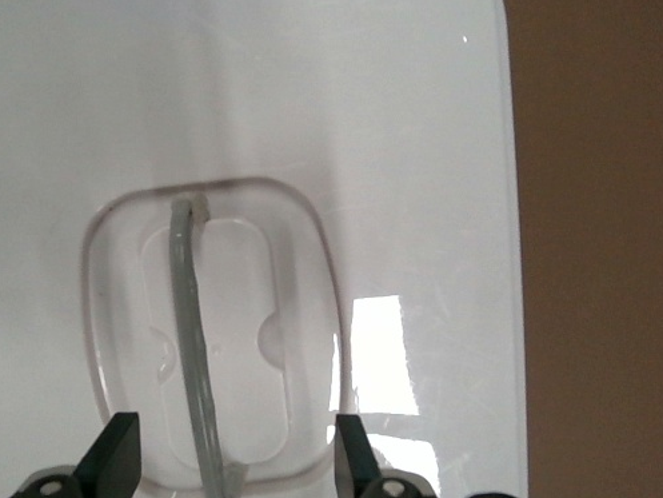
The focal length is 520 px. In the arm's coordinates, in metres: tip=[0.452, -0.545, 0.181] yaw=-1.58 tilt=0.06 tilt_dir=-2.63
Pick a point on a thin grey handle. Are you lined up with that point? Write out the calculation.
Thin grey handle: pixel (220, 479)
Where the gripper would land: (238, 411)
Gap right in the image ~ -0.006 m
Gap up in the image ~ -0.015 m
Image right, in the arm's axes = (cos(yaw), sin(yaw)) = (cos(-1.58), sin(-1.58)) = (-0.009, -1.000)
Image up, in the arm's axes = (-sin(yaw), cos(yaw)) = (1.000, -0.009)
Move = gap right * image right + gap up * image up = -0.006 * (-0.009, -1.000) + (-0.015) * (1.000, -0.009) = (-0.015, 0.006) m
Target = tip + move = (0.452, -0.545) + (-0.015, 0.006) = (0.437, -0.539) m
Length of the move = sqrt((-0.015)**2 + 0.006**2) = 0.016 m
Lined up (within 0.02 m)? 0.016 < 0.02, so yes
